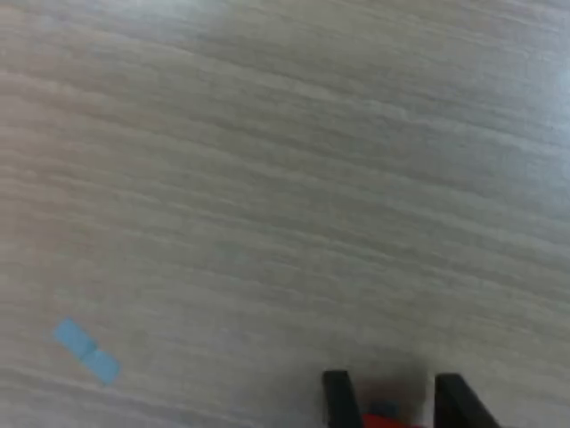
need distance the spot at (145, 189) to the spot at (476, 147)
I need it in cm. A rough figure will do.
approximately 10 cm
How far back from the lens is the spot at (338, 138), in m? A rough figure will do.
approximately 0.16 m
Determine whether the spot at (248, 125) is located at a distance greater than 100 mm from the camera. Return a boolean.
true
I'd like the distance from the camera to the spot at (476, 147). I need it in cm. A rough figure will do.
approximately 16 cm
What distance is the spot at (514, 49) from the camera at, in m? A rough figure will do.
approximately 0.15 m
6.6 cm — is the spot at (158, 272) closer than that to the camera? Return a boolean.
false
